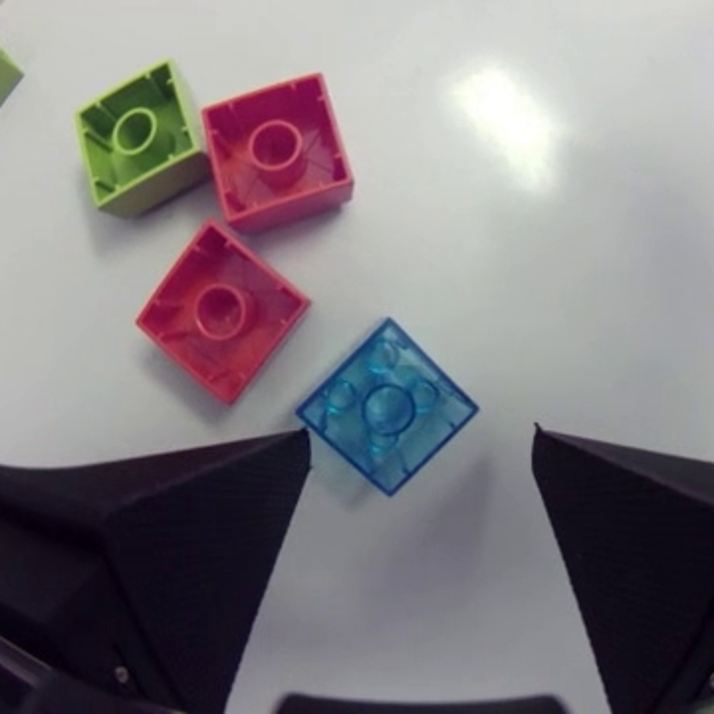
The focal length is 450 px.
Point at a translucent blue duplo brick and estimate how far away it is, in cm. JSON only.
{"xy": [387, 409], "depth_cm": 10.5}
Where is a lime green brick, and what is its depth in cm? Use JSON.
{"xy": [141, 135], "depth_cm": 9.8}
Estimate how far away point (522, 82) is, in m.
0.130
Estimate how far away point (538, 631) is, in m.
0.140
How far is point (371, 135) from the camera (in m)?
0.123
